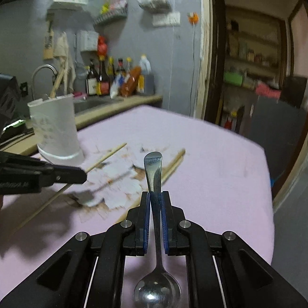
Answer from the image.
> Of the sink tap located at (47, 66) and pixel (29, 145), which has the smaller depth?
Pixel (29, 145) is closer.
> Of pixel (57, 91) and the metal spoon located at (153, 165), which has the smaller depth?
The metal spoon located at (153, 165) is closer.
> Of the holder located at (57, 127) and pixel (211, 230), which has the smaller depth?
Pixel (211, 230) is closer.
